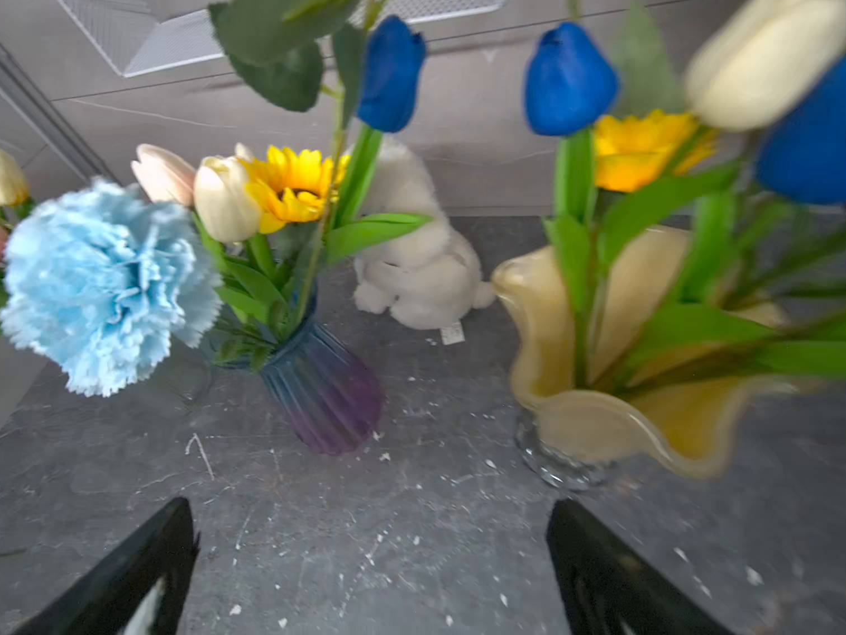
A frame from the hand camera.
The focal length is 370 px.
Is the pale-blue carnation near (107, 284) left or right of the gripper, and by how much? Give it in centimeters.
Left by 8.8 cm

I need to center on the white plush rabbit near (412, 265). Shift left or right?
Right

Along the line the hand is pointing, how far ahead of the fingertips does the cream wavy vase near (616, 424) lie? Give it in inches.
3.2 in

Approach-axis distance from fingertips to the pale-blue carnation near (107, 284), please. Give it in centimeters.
4.7 cm

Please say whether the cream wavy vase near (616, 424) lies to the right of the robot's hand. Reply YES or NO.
YES

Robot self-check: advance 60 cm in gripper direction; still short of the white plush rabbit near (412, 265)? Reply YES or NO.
NO

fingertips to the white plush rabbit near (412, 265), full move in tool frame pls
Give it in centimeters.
Right by 2.9 cm, down by 4.2 cm, forward by 26.6 cm

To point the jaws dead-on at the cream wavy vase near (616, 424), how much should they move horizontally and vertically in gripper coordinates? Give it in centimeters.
Right by 12.0 cm, down by 4.9 cm

